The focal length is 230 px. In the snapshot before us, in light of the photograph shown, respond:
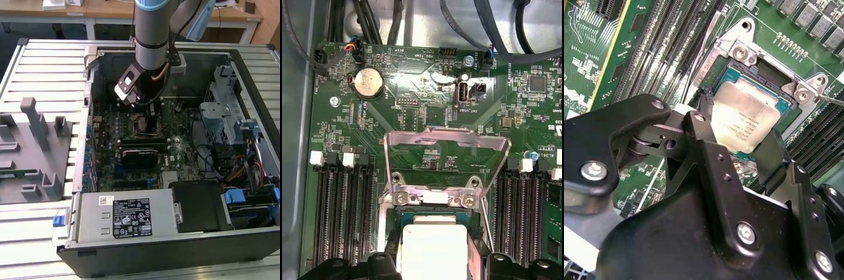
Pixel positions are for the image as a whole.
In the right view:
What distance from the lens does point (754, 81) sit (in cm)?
13.6

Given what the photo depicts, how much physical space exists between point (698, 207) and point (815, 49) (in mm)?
113

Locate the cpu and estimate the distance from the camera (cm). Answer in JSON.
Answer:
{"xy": [745, 117], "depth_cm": 14.5}

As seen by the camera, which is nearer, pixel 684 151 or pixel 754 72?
pixel 684 151

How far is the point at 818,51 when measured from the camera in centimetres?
12.8

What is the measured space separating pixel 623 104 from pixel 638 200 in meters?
0.14

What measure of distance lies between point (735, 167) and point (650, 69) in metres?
0.09

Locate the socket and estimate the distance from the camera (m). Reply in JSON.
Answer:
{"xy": [796, 109], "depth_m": 0.148}

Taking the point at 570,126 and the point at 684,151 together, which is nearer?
the point at 570,126

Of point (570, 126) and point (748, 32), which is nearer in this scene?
point (570, 126)

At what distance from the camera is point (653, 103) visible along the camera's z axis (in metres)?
0.11

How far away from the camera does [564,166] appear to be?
0.06 meters

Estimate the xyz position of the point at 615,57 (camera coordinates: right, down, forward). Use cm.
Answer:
(-4.4, -4.1, 11.7)

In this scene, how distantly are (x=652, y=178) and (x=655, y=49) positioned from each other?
105 millimetres

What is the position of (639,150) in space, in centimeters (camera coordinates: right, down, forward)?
(-3.0, 0.5, 10.9)

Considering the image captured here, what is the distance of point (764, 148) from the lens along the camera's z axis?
5.84 inches

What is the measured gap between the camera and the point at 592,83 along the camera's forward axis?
155 millimetres

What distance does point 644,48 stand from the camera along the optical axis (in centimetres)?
13.6

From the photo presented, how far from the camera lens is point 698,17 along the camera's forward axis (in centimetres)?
12.5
